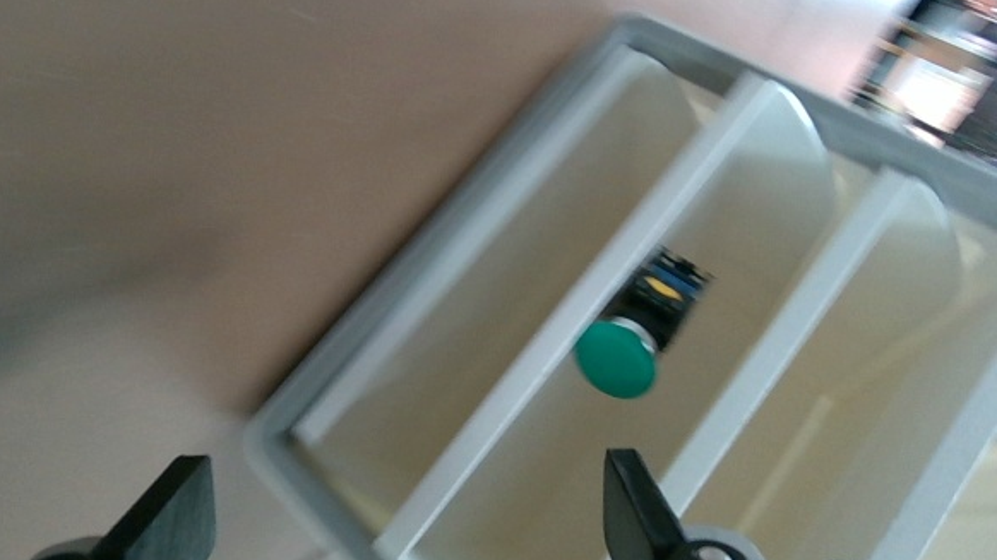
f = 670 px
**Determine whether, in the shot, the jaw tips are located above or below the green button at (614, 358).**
below

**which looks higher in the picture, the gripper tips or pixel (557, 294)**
pixel (557, 294)

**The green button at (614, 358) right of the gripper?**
yes

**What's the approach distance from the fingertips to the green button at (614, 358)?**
about 0.129m

